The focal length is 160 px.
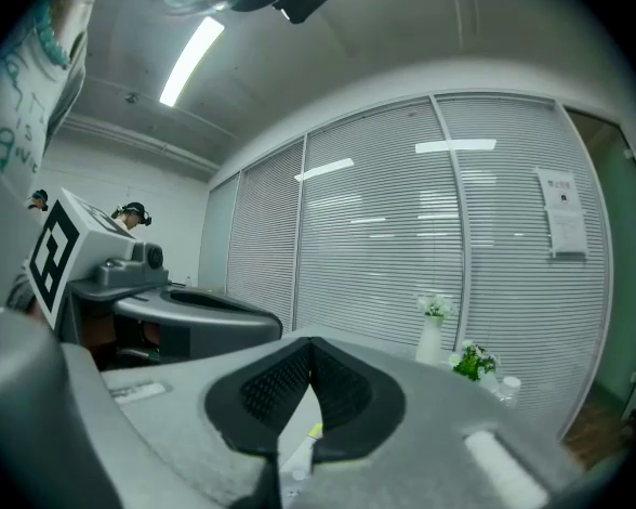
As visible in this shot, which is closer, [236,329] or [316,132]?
[236,329]

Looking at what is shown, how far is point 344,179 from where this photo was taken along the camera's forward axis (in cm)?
115.0

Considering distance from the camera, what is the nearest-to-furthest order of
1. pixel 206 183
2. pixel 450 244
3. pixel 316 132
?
pixel 450 244 < pixel 316 132 < pixel 206 183

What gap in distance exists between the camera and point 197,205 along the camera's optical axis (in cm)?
244.9

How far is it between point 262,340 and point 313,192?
1320 mm

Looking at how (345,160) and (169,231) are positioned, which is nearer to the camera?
(345,160)

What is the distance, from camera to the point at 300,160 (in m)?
1.41

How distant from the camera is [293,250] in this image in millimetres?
1309

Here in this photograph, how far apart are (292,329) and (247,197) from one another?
5.101ft

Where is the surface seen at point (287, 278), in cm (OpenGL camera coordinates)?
(-25.3, -20.1, -131.4)

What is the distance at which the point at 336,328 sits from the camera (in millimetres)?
1052

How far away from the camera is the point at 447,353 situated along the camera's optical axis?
63.7 centimetres

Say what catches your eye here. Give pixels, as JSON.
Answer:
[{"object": "cover", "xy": [310, 433]}]

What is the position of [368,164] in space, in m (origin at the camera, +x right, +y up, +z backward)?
(0.363, 0.645, -1.059)

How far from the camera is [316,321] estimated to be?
1.14 metres

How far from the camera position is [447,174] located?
779 millimetres

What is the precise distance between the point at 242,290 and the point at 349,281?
1.18 m

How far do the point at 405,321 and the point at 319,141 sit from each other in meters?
1.57
